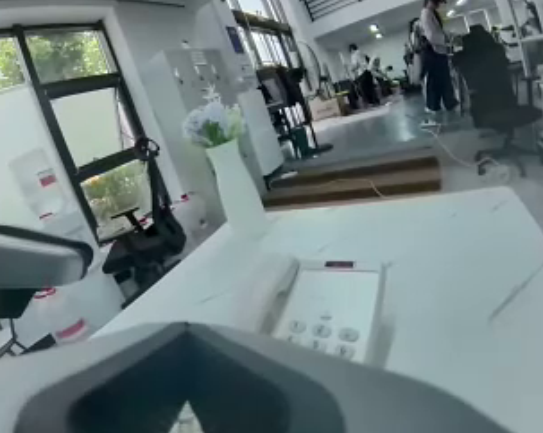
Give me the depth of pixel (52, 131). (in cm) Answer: It's 174.0 cm away.
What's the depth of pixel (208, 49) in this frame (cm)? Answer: Roughly 249.6 cm from the viewpoint.
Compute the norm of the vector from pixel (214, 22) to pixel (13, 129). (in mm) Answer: About 3089 mm, straight-line.
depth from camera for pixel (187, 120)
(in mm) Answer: It's 545 mm away.
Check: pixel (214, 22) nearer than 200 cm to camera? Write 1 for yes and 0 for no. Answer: 0
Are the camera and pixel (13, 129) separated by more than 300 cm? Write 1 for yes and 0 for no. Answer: 0
